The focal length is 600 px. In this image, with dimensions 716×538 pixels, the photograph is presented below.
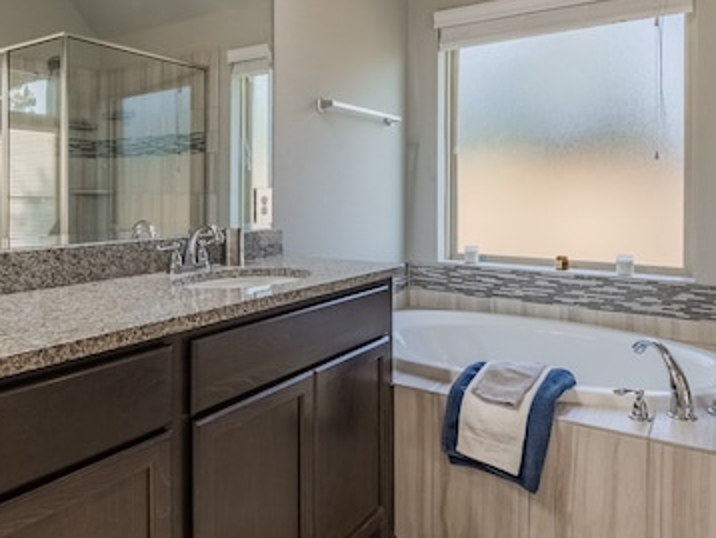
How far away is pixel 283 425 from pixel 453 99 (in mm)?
2171

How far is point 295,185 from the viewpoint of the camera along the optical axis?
7.60ft

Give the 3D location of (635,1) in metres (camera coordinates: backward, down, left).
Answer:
(-2.54, -1.14, -1.17)

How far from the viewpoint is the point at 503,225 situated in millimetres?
3025

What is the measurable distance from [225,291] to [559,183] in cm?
198

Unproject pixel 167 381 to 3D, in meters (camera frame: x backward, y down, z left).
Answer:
(-1.11, 0.20, 0.35)

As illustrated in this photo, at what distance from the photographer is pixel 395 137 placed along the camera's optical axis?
302cm

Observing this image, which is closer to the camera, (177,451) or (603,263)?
(177,451)

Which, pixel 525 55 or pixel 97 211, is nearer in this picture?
pixel 97 211

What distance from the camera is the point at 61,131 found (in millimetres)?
1497

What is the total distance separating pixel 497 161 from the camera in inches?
118

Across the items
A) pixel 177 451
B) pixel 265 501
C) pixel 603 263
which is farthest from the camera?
pixel 603 263

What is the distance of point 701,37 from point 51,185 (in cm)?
249

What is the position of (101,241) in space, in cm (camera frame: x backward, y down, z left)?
(-160, -8, 70)

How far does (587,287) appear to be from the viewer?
9.06ft

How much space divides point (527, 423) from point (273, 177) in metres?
1.18

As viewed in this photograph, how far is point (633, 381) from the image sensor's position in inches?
99.4

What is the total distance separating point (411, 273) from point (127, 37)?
193 cm

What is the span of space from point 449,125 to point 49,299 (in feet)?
7.52

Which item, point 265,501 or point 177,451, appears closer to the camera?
point 177,451

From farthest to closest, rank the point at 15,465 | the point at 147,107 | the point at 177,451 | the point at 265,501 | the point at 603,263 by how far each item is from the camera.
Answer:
the point at 603,263, the point at 147,107, the point at 265,501, the point at 177,451, the point at 15,465

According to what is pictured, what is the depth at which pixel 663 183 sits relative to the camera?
8.70 ft

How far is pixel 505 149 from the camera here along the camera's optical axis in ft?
9.79
